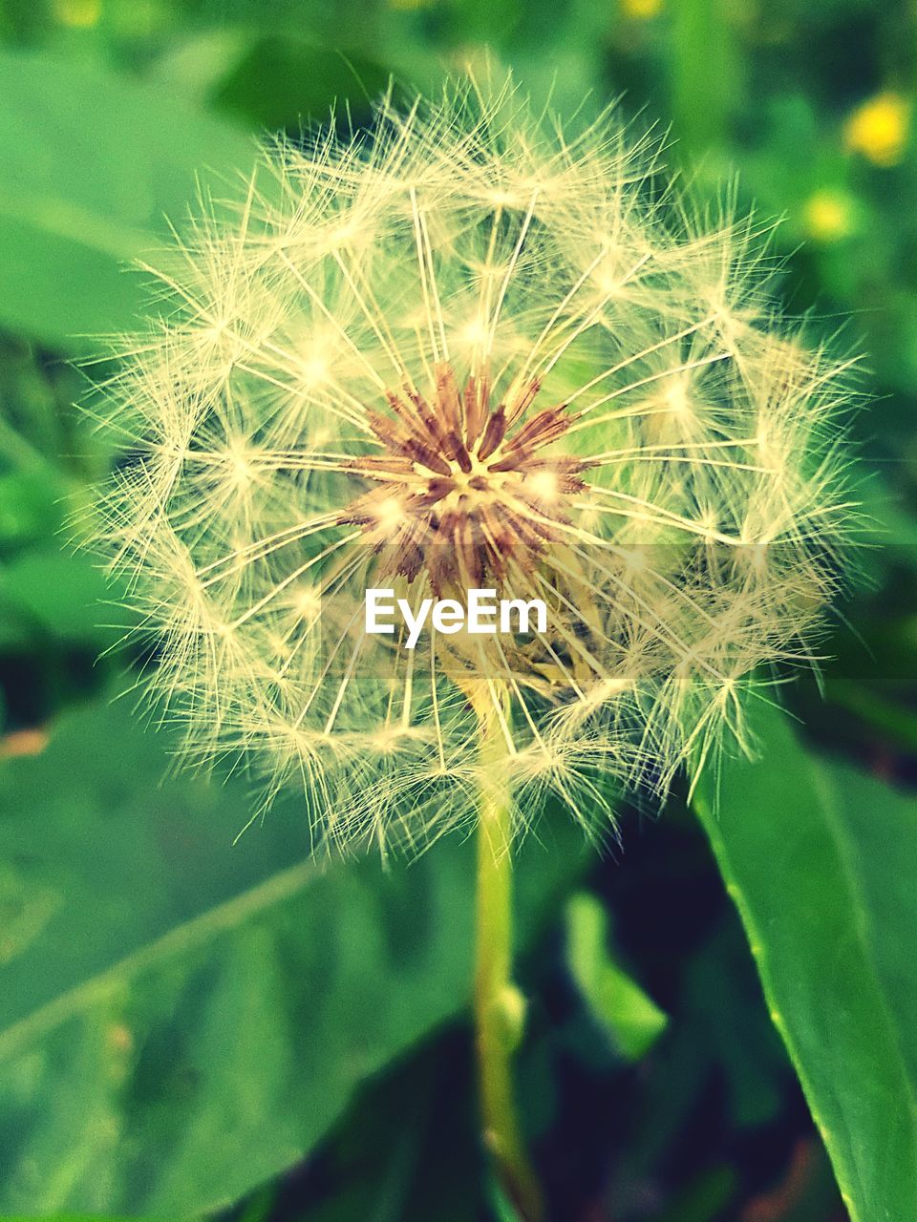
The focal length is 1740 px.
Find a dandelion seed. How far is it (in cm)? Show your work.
Location: (471, 463)
Edge pixels: (140, 603), (795, 341)
Size in pixels = sqrt((795 - 140)**2 + (603 - 341)**2) = 705 px
Physical size ~ 4.4 cm
Depth = focal length * physical size / size in pixels = 1740 * 4.4 / 705 = 10.9 cm
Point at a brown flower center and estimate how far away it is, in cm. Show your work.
Location: (463, 483)
Edge pixels: (366, 539), (571, 419)
Size in pixels = sqrt((571 - 366)**2 + (539 - 419)**2) = 238 px
Physical size ~ 1.4 cm
Depth = focal length * physical size / size in pixels = 1740 * 1.4 / 238 = 10.2 cm
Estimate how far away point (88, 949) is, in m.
0.117
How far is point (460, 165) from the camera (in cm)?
11.0
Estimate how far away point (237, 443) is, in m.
0.110
